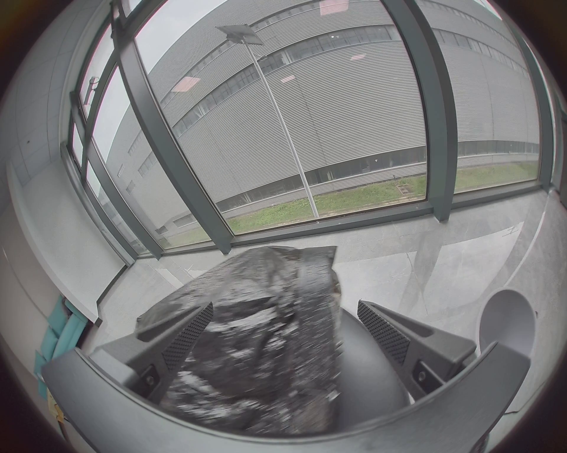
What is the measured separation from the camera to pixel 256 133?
721 mm

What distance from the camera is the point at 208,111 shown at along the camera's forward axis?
0.664 metres

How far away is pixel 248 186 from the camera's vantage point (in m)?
0.893

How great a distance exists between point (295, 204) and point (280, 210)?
3.90 inches

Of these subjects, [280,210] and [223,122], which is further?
[280,210]

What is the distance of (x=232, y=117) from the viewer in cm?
67.5

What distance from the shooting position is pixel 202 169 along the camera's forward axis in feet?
2.883

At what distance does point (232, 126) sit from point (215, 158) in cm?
21.7

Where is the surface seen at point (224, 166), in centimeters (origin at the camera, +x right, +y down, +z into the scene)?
(-35.2, -36.4, 84.0)

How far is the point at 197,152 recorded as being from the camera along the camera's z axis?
812mm

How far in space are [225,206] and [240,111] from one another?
60.1 centimetres

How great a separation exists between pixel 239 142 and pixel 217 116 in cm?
19.5

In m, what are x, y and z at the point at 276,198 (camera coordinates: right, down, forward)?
(-0.041, -0.173, 0.923)

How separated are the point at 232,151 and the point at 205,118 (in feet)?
0.848

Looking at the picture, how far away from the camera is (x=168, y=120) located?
0.729 m

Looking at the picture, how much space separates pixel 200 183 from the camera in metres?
0.944

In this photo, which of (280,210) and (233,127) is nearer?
(233,127)

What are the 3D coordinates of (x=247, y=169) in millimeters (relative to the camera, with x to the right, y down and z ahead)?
(-202, -329, 827)

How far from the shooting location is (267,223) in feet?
3.400

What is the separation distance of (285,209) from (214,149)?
0.558 metres
